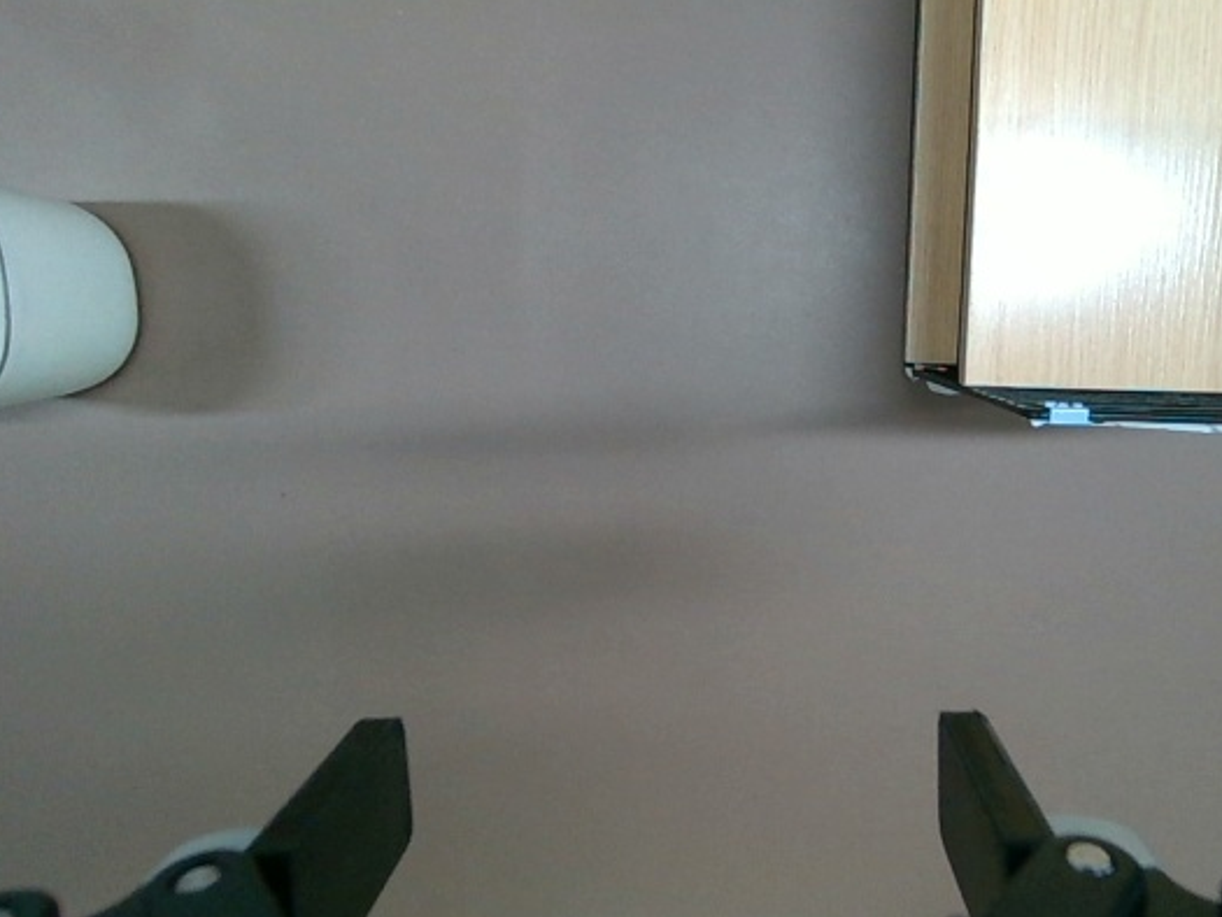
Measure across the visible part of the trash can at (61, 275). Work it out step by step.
Physical size ≈ 11.8 cm
Endpoints: (61, 203), (61, 396)
Size in pixels = 396 - 203 = 193 px
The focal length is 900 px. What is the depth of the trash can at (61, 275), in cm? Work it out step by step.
Distance = focal length * physical size / size in pixels = 900 * 11.8 / 193 = 55.0 cm
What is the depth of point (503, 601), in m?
0.614
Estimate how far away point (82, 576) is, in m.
0.609
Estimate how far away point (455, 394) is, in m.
0.599
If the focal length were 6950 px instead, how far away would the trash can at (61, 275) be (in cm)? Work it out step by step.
Distance = focal length * physical size / size in pixels = 6950 * 11.8 / 193 = 424.9 cm
